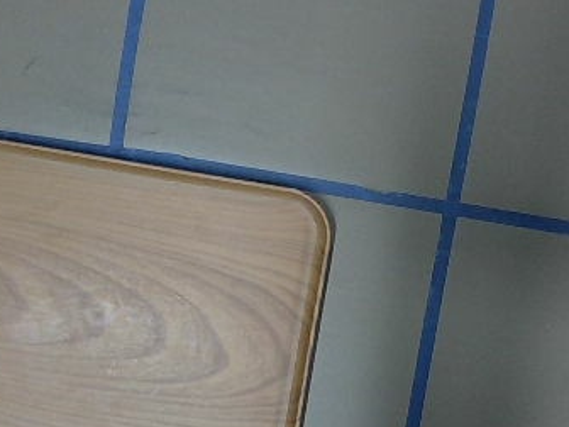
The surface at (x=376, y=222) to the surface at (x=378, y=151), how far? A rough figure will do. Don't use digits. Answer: fifty-one millimetres
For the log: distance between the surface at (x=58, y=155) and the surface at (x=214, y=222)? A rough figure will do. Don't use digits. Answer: one hundred twenty-two millimetres
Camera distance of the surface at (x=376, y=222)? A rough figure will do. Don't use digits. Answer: five hundred fifty-seven millimetres
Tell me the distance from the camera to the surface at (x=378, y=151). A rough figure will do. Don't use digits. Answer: five hundred fifty-five millimetres
